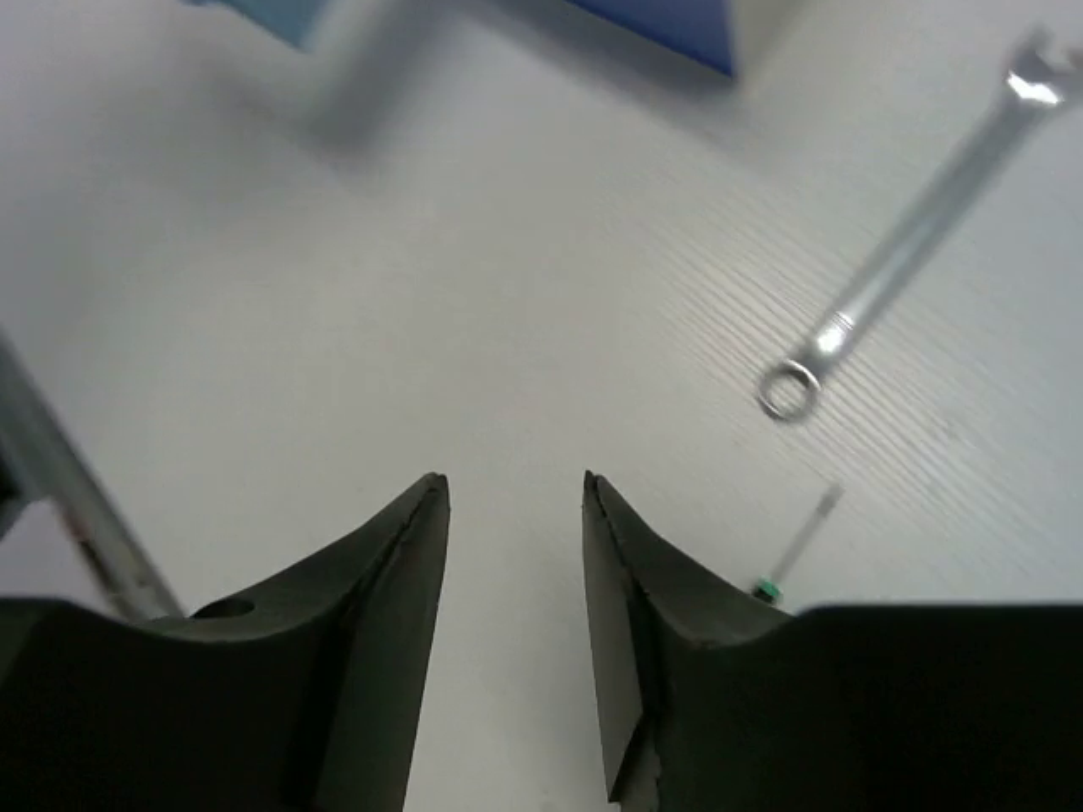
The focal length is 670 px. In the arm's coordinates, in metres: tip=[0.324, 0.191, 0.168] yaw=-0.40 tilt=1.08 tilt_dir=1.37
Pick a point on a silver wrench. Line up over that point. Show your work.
Silver wrench: at (1043, 85)
Where the gripper would land: (649, 506)
Gap right in the image ≈ 0.162 m
Gap up in the image ≈ 0.165 m
Image right, in the arm's axes = (cos(yaw), sin(yaw)) = (cos(-0.40), sin(-0.40)) = (0.921, -0.389)
Image up, in the arm's axes = (-sin(yaw), cos(yaw)) = (0.389, 0.921)
Move = gap right × image right + gap up × image up = 0.162 × (0.921, -0.389) + 0.165 × (0.389, 0.921) = (0.213, 0.089) m
Target = tip + move = (0.324, 0.191) + (0.213, 0.089) = (0.537, 0.280) m
Length of the move = √(0.213² + 0.089²) = 0.231 m
Lined up before moving (within 0.02 m)? 0.231 ≥ 0.02, so no
